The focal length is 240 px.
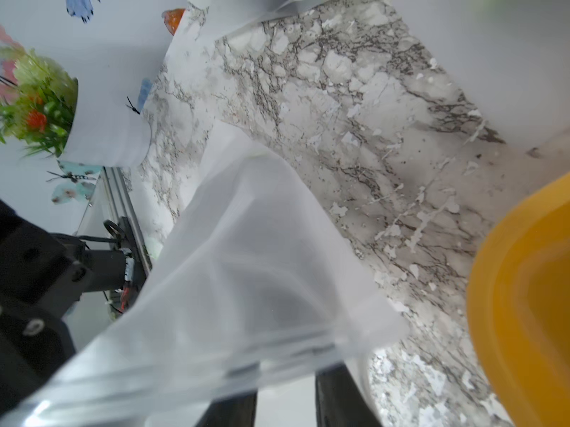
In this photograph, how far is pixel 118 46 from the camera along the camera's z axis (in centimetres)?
45.9

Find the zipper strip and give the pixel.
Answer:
(264, 352)

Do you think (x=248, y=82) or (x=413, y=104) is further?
(x=248, y=82)

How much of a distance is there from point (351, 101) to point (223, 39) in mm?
243

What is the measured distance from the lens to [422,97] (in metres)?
0.18

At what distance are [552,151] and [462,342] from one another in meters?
0.12

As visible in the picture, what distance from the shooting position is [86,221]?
598mm

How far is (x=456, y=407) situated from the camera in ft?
0.49

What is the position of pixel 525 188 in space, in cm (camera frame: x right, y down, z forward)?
(14.1, -1.4, 14.3)

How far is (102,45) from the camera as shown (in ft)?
1.46

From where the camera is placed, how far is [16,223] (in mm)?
97

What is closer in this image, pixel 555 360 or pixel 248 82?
pixel 555 360

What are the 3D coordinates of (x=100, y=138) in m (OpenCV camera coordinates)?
(-0.294, -0.111, 0.374)

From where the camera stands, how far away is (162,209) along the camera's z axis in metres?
0.39

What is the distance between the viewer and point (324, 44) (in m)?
0.24

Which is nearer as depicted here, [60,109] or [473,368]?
[473,368]

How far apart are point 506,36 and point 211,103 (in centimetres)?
31.5

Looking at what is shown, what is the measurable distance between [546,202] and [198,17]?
1.628 feet
